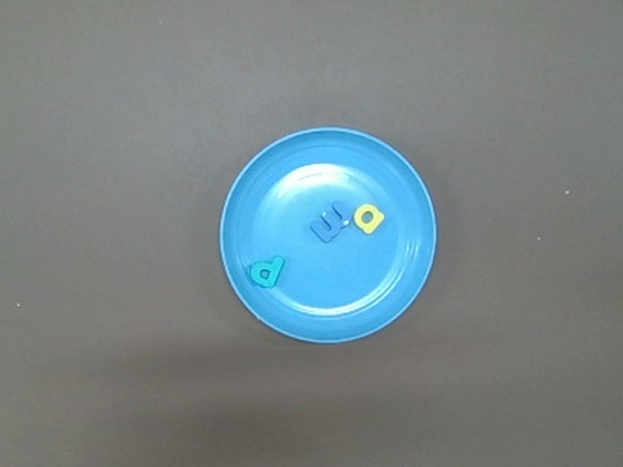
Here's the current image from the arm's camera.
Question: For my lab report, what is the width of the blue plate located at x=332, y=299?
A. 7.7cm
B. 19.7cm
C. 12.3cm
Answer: B

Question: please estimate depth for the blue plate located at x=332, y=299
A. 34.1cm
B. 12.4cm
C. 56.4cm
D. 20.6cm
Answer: C

